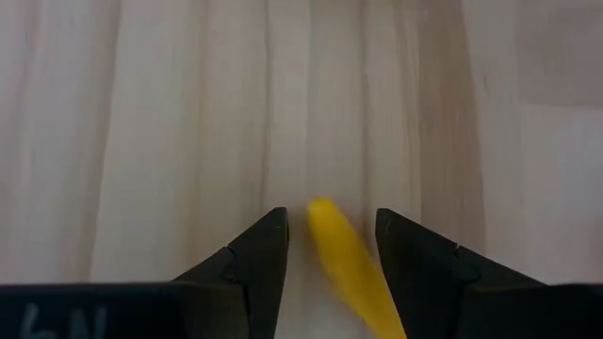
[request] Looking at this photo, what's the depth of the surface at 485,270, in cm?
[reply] 6.2 cm
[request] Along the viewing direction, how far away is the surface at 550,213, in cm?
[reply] 12.0 cm
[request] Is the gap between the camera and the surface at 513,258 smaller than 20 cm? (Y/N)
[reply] Y
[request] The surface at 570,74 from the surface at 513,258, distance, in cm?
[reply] 8.2 cm
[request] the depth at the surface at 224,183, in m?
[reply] 0.102 m
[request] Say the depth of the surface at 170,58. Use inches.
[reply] 4.0 in
